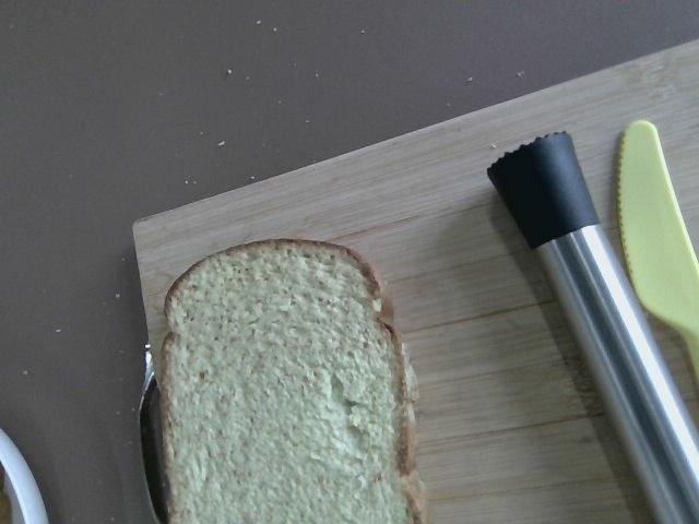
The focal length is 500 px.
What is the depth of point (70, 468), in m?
0.280
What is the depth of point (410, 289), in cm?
22.1
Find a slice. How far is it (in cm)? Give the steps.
Location: (289, 390)
Opposite edges: (163, 389), (411, 378)
Span in the image = sqrt((411 - 163)^2 + (389 - 378)^2) = 248 px
Physical span: about 11.1 cm
Depth = focal length * physical span / span in the image = 500 * 11.1 / 248 = 22.4 cm
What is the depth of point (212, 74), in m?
0.281
